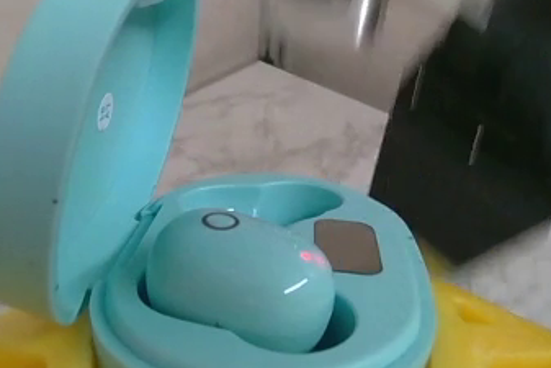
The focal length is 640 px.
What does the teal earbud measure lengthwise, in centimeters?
2.0 cm

